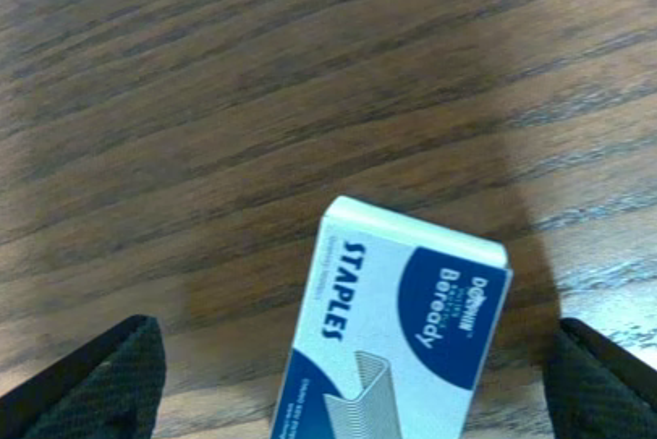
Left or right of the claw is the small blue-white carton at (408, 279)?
right

